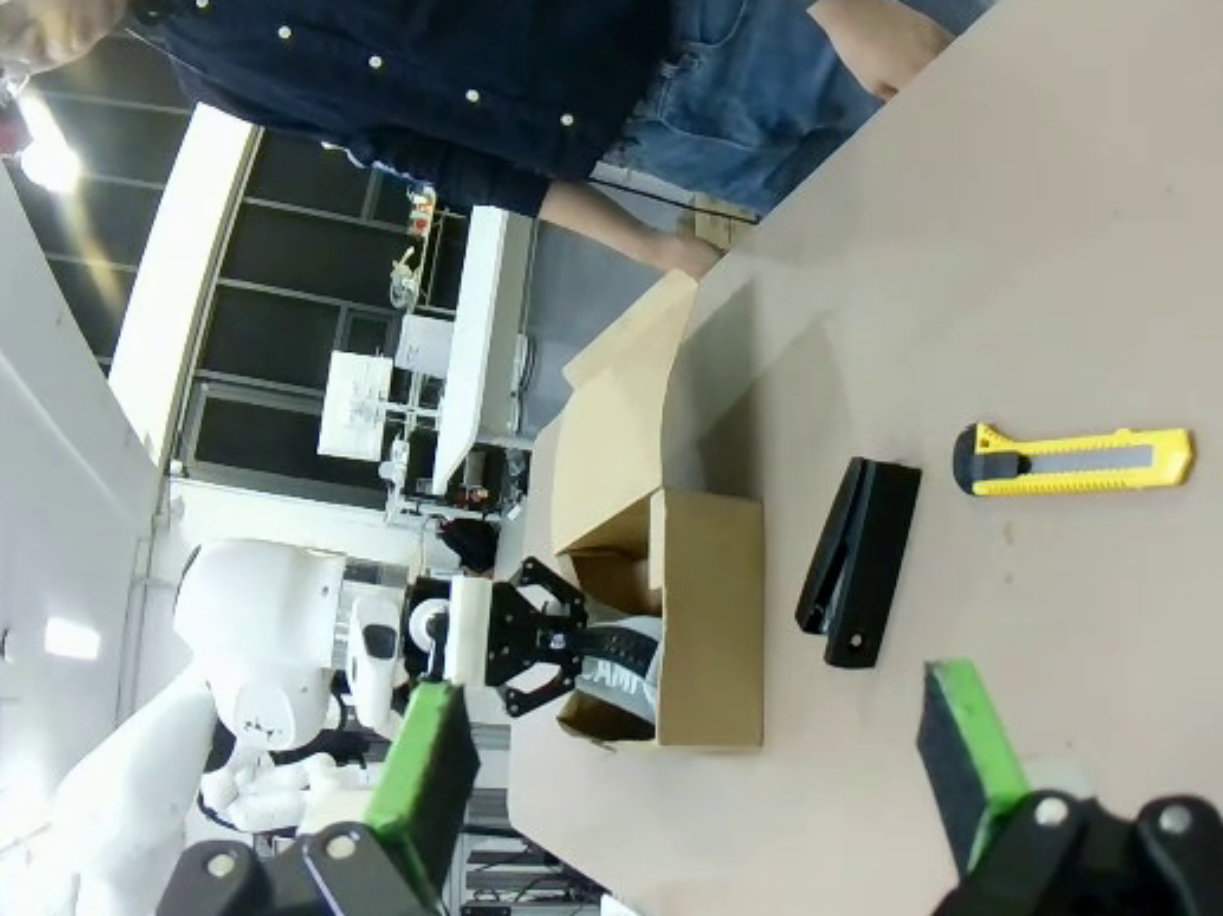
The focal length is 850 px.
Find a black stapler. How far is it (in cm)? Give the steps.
Pixel: (862, 545)
Edge pixels: (828, 664), (884, 463)
Size in the image = √((884 - 828)² + (664 - 463)²) = 209 px
True size ≈ 11.9 cm
Depth = focal length · true size / size in the image = 850 · 11.9 / 209 = 48.4 cm
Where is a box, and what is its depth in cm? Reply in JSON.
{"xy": [684, 576], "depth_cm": 59.4}
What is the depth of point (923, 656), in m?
0.442
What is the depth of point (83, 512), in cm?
386.2
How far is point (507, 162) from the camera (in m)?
0.891
